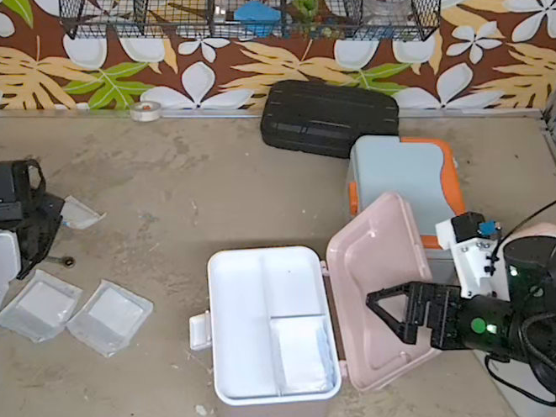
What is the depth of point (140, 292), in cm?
98.9
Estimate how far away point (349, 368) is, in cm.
77.3
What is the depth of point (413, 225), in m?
0.75
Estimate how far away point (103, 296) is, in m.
0.98
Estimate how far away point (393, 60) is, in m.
1.18
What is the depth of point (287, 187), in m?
1.14
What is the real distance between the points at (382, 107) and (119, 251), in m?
0.55
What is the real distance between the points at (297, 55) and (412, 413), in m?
0.65
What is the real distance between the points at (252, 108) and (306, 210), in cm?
28.9
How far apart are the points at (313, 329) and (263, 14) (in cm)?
48.2
